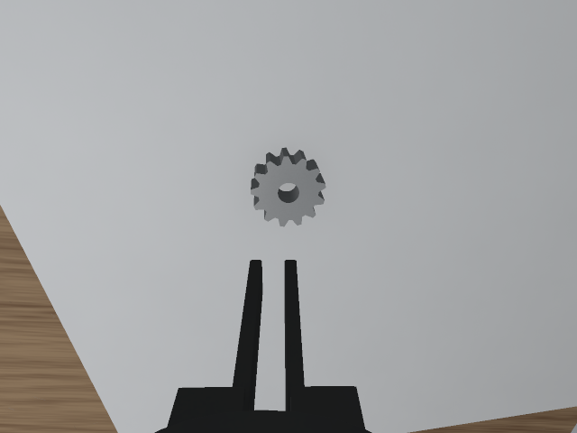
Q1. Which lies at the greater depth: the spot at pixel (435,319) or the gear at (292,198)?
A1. The spot at pixel (435,319) is further away.

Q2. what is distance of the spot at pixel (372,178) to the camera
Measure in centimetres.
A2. Approximately 22.4 centimetres.

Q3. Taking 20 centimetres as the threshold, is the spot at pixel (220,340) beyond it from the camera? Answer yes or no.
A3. yes

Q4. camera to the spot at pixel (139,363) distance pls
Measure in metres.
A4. Approximately 0.274 metres.

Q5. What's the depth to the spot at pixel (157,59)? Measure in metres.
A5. 0.189 metres, roughly.

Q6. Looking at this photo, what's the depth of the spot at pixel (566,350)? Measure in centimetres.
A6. Its depth is about 29.7 centimetres.

